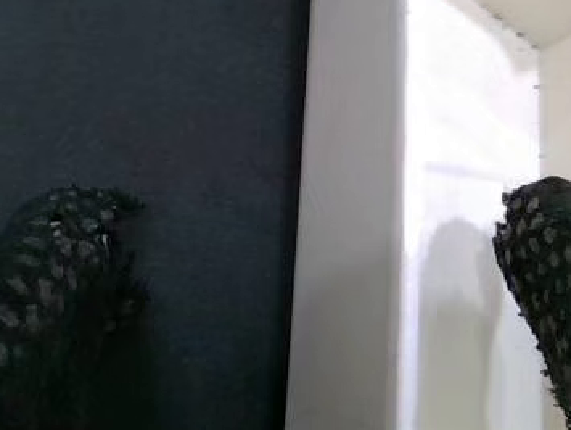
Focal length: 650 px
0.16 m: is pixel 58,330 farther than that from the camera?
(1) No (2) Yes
(1)
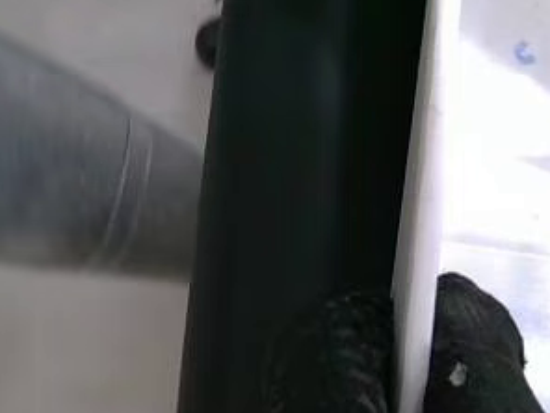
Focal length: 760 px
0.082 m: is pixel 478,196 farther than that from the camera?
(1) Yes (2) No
(1)
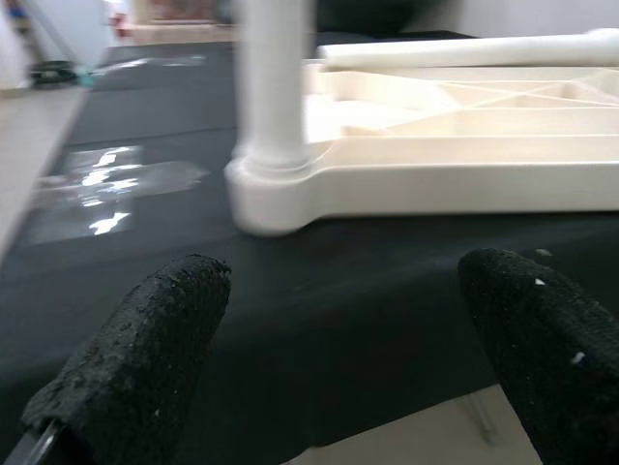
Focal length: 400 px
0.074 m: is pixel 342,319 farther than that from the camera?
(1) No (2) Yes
(2)
